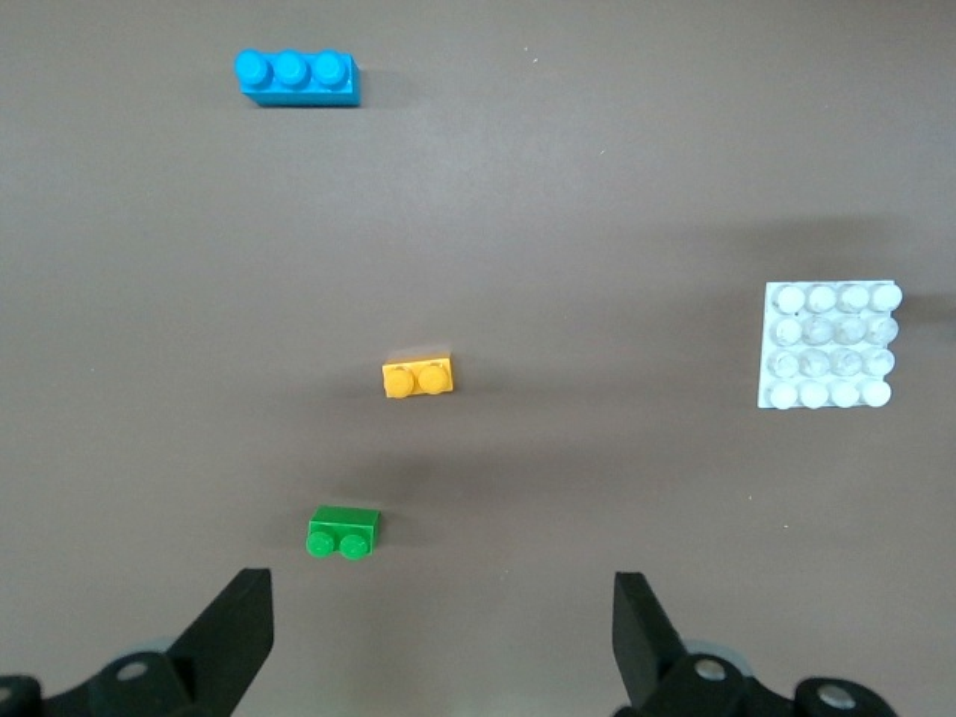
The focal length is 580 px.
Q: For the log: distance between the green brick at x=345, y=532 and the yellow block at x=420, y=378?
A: 17.0 centimeters
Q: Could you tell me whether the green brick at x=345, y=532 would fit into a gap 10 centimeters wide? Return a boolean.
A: true
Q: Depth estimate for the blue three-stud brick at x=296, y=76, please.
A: 47.3 centimeters
